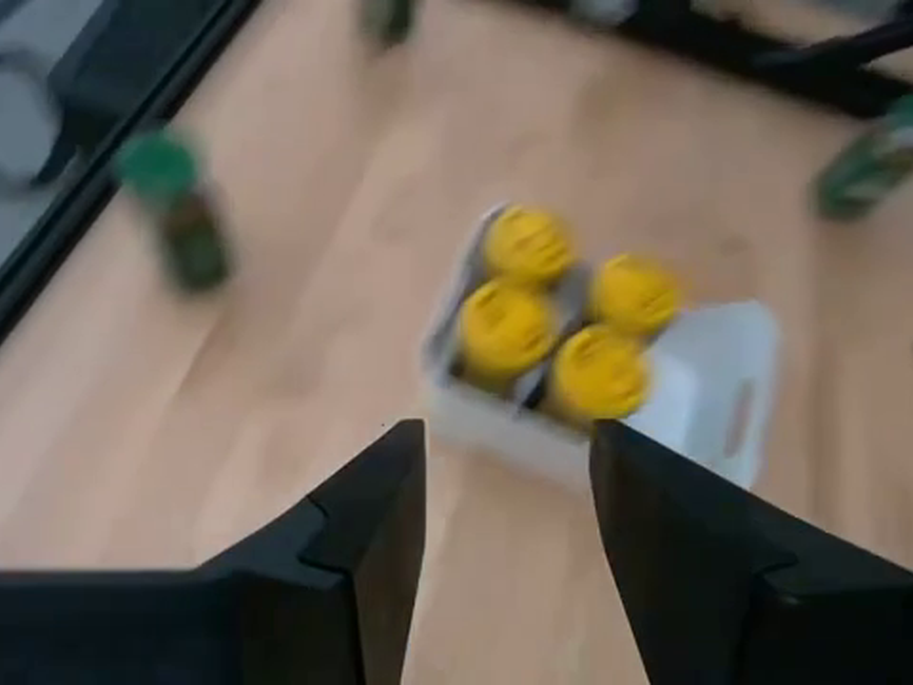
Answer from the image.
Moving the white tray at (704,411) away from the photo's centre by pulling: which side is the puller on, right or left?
right
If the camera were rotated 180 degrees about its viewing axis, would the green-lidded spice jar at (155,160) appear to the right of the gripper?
yes
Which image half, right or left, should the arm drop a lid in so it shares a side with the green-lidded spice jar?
left
